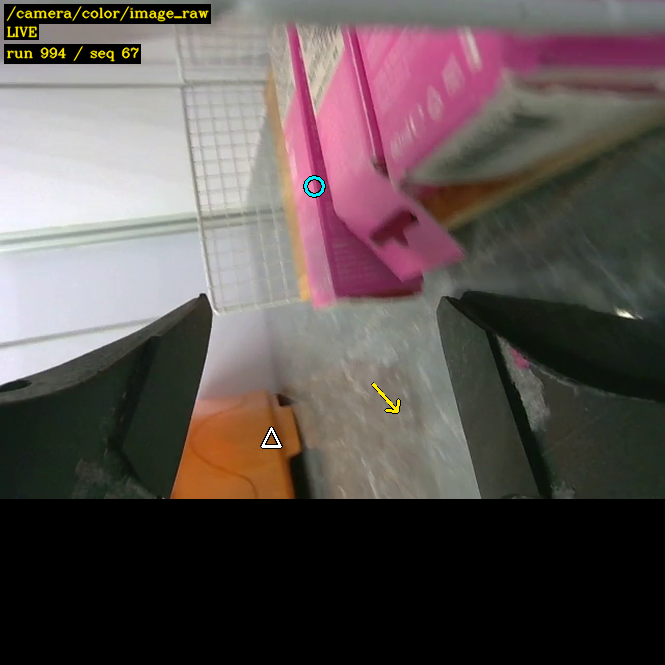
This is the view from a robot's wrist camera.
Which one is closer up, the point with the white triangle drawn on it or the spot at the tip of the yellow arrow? The spot at the tip of the yellow arrow.
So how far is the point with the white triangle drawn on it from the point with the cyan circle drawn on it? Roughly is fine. 46 cm.
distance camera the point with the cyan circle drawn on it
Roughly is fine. 13 cm.
